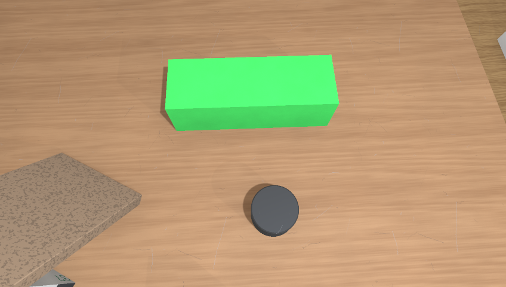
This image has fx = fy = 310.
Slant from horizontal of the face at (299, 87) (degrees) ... 0
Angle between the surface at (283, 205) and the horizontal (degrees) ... 0
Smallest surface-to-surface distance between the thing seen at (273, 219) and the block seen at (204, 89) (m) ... 0.065
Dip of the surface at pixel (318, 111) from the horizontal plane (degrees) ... 90
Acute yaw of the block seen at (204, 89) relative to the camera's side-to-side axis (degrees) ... 2
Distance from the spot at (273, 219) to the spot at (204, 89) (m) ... 0.126
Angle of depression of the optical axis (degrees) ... 68
